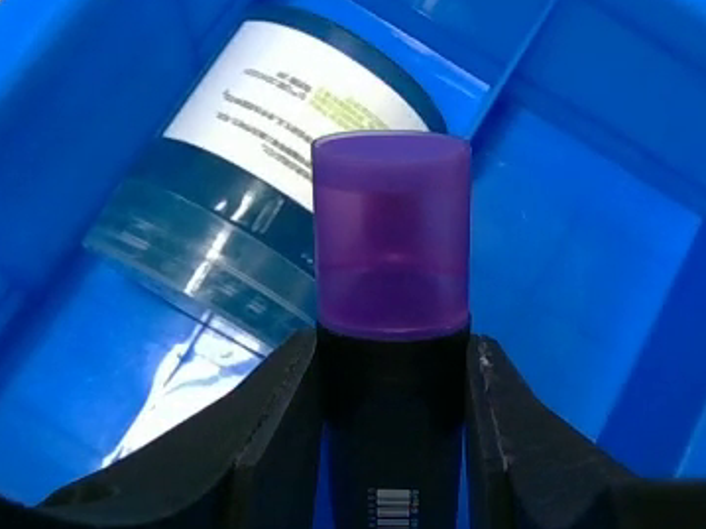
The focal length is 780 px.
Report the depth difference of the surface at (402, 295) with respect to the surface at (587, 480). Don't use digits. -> five centimetres
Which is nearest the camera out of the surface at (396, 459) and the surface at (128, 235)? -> the surface at (396, 459)
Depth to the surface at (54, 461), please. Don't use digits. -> twenty-one centimetres
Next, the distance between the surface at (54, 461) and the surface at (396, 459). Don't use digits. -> twelve centimetres
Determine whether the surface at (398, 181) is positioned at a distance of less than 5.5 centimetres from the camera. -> no
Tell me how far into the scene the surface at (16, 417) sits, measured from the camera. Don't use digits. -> twenty-one centimetres
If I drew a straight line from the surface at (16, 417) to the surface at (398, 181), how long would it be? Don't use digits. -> fifteen centimetres
